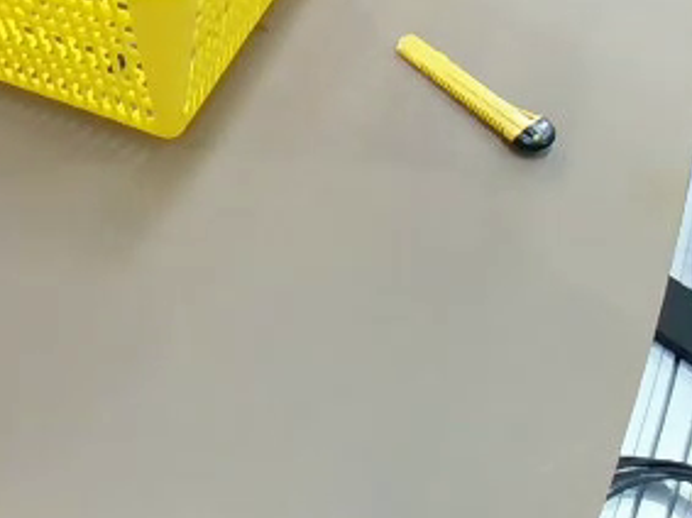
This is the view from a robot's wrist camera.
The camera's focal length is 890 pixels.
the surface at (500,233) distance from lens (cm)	60.6
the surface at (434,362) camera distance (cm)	54.8
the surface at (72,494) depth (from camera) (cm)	47.5
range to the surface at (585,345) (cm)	56.8
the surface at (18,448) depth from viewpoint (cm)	48.4
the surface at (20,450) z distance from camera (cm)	48.4
